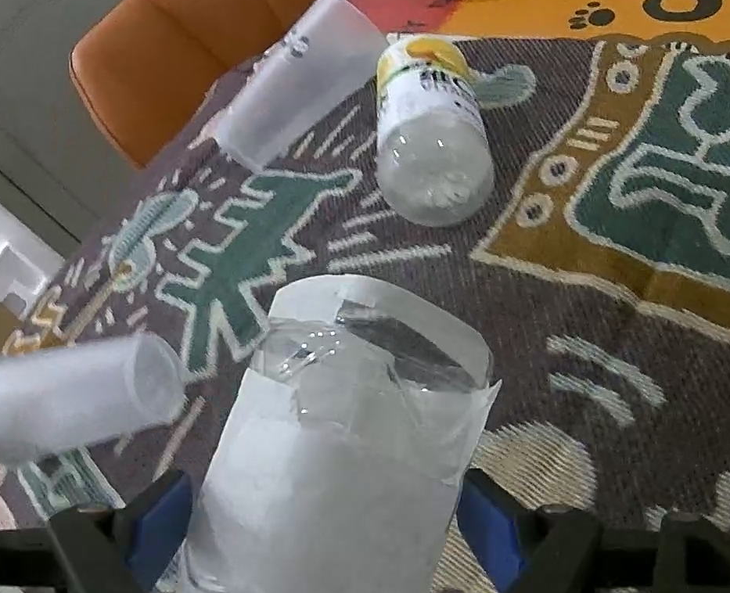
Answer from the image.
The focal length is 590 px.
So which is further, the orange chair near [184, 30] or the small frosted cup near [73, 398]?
orange chair
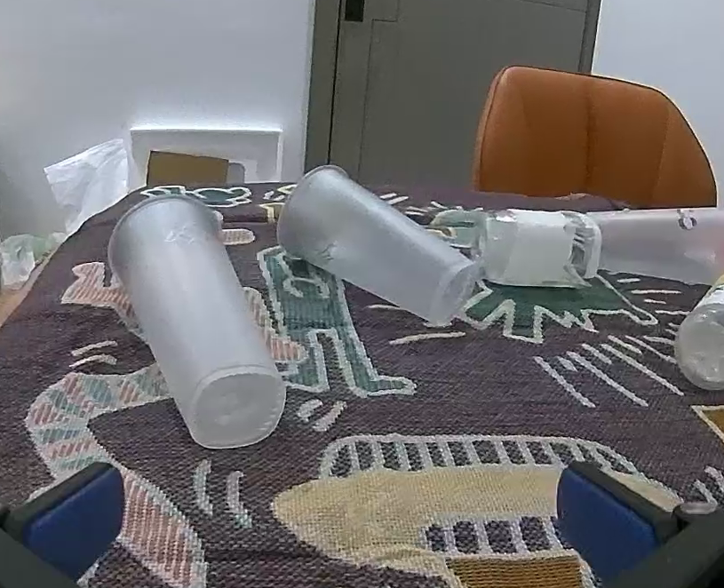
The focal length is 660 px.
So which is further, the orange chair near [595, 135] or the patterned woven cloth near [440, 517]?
orange chair
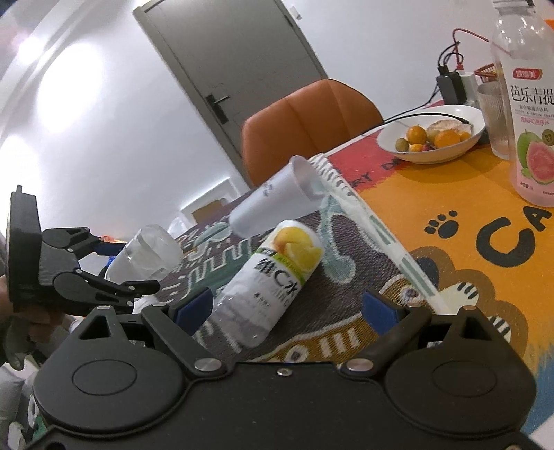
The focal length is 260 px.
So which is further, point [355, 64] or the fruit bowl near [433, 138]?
point [355, 64]
